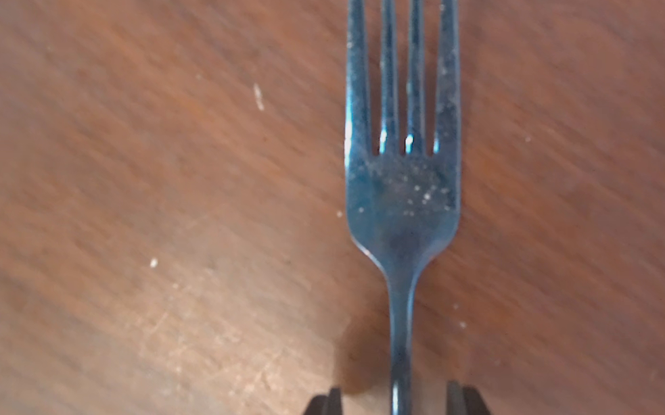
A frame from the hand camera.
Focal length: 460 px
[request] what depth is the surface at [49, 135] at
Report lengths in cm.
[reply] That's 10.7 centimetres.
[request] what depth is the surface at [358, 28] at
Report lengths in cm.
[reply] That's 8.9 centimetres.
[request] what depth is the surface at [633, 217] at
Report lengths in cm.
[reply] That's 9.4 centimetres.
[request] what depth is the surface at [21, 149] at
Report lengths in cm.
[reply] That's 10.9 centimetres.
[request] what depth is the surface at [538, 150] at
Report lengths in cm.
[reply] That's 9.4 centimetres.
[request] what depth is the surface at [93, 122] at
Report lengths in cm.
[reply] That's 10.5 centimetres.
